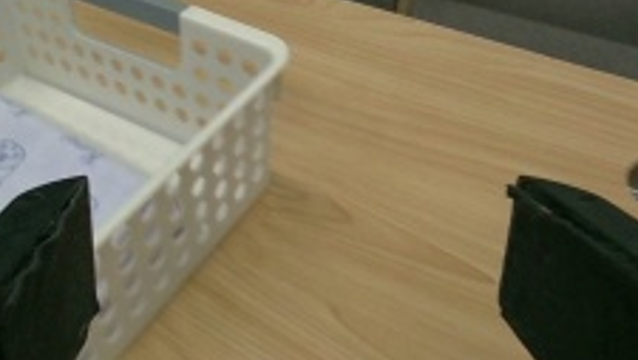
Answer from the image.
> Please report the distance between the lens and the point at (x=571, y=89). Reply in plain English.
Looks like 38.9cm.
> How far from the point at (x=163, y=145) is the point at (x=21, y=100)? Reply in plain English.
Looks like 10.4cm.
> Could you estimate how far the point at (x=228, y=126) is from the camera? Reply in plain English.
Looks like 24.0cm.
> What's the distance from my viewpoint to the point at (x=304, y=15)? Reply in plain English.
Depth: 44.0cm.
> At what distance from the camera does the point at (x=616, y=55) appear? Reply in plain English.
142.1cm or so.
